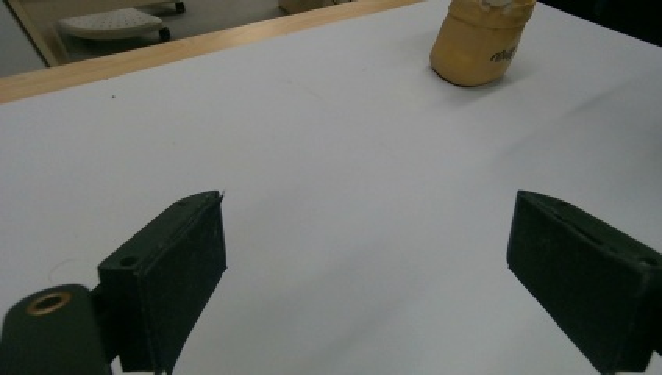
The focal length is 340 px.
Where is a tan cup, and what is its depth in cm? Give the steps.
Position in the image: (475, 49)
Edges: (444, 22), (515, 50)
Span in pixels = √((515 − 444)² + (50 − 22)²) = 76 px
True span ≈ 7.3 cm
Distance = focal length × true span ÷ span in pixels = 340 × 7.3 ÷ 76 = 32.7 cm
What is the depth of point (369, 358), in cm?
16.9
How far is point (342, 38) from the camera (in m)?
0.409
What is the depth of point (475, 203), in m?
0.240
